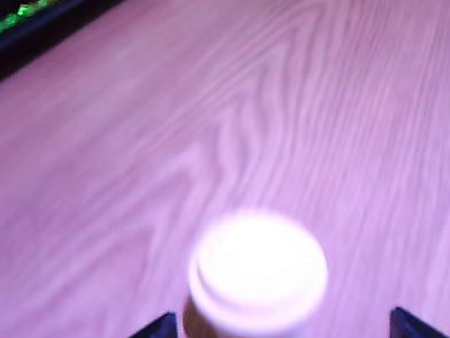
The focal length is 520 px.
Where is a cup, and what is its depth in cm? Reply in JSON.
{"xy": [258, 273], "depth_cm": 13.2}
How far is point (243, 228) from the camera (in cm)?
14.2
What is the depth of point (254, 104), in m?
0.255
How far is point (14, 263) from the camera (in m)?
0.188
